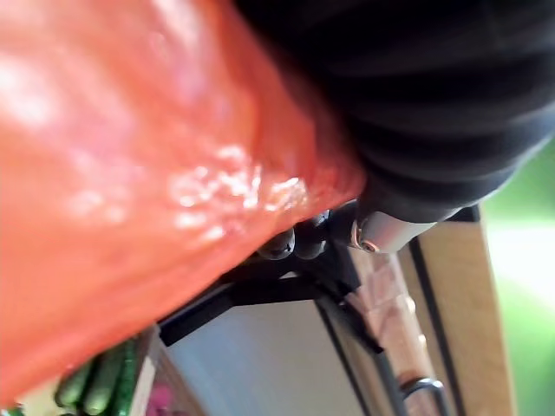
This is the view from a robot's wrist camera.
**Can you tell if pixel (133, 189) is closer to the camera than pixel (178, 270)?**
yes

**Is pixel (295, 111) more than 3.7 cm from where the picture was taken?**
yes

**How distant is pixel (295, 111) from pixel (314, 172)?**
1.8 cm

